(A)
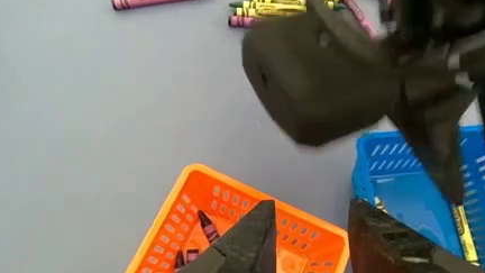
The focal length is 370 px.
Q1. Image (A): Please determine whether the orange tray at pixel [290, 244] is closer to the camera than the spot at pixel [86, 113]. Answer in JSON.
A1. {"answer": true}

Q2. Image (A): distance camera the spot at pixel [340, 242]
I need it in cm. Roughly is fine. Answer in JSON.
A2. {"answer_cm": 22}

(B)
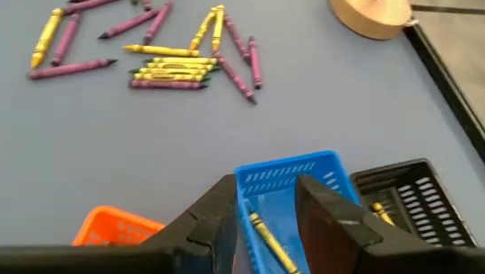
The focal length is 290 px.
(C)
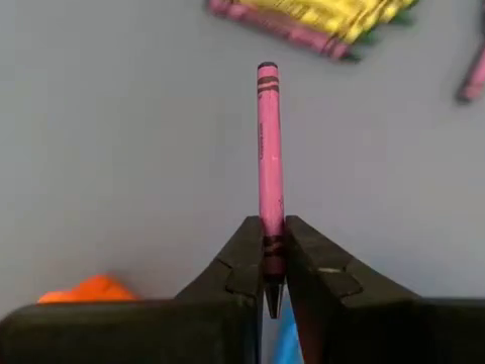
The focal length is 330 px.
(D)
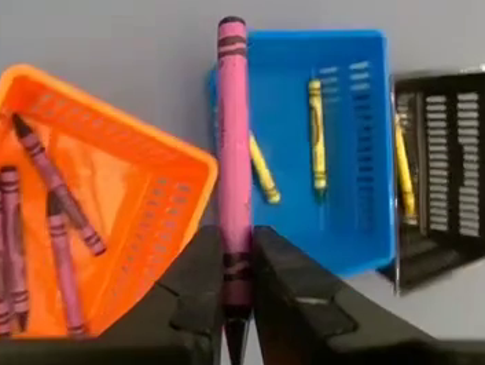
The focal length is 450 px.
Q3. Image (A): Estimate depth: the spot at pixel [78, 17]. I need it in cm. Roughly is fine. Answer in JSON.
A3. {"answer_cm": 34}

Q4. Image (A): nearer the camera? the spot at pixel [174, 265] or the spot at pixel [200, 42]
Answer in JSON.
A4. {"answer": "spot at pixel [174, 265]"}

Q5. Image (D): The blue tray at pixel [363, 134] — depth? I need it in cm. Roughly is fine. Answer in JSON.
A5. {"answer_cm": 31}

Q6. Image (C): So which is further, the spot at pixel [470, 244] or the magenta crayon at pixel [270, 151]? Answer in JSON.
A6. {"answer": "spot at pixel [470, 244]"}

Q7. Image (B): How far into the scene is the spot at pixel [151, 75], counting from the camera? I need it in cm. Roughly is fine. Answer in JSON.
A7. {"answer_cm": 34}

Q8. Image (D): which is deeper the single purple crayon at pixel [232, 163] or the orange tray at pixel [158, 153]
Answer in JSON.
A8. {"answer": "orange tray"}

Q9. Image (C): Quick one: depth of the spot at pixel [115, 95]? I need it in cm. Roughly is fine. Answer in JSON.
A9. {"answer_cm": 19}

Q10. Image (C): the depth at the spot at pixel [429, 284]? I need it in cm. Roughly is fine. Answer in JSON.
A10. {"answer_cm": 21}

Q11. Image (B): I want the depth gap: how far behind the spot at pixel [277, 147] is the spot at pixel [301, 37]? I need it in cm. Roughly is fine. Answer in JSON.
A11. {"answer_cm": 11}

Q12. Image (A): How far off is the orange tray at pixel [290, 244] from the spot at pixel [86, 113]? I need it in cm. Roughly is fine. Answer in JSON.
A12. {"answer_cm": 19}

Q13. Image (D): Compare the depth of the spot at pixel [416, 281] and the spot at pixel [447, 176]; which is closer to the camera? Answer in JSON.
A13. {"answer": "spot at pixel [416, 281]"}

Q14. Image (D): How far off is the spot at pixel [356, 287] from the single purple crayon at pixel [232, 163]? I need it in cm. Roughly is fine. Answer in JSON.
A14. {"answer_cm": 30}

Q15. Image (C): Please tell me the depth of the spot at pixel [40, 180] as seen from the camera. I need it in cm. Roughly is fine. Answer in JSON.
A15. {"answer_cm": 20}

